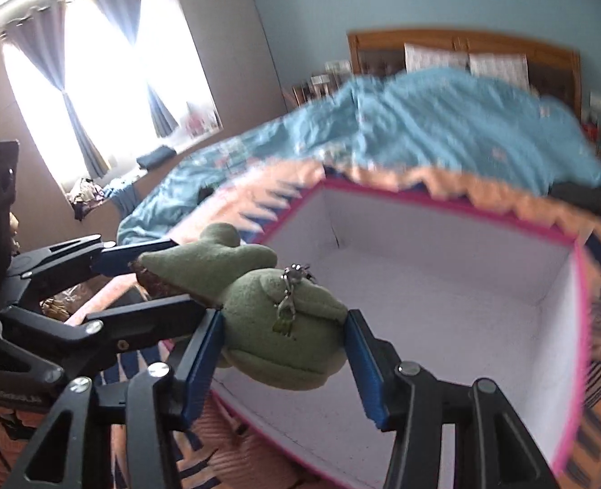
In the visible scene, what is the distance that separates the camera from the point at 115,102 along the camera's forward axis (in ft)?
5.644

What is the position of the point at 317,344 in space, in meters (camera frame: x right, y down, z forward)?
(0.007, 0.038, 0.101)

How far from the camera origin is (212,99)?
213.4 centimetres

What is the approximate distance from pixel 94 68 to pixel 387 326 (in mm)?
2602

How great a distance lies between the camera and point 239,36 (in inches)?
81.99

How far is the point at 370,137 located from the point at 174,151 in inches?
69.05

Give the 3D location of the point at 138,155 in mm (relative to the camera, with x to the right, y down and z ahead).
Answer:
(-1402, -787, 2047)

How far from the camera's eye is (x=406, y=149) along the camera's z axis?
77.6 cm

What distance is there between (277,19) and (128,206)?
2.225 metres

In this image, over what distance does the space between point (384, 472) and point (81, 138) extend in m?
2.485

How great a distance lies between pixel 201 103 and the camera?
221.9 cm

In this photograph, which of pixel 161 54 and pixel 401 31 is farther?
pixel 161 54

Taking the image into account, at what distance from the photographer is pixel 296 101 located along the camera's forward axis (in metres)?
2.283

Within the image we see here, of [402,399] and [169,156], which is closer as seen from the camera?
[402,399]

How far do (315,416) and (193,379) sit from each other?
19.5 centimetres

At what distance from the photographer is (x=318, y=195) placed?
12.20 inches

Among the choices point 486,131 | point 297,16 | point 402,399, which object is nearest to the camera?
point 402,399

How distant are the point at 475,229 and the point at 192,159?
1.134 m

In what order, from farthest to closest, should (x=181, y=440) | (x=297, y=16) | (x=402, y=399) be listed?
(x=297, y=16) > (x=181, y=440) > (x=402, y=399)

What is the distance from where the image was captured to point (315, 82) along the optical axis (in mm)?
2191

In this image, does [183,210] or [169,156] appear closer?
[183,210]

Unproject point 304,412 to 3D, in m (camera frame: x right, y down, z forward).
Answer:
(0.006, 0.156, 0.224)

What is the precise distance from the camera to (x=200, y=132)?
2303 mm
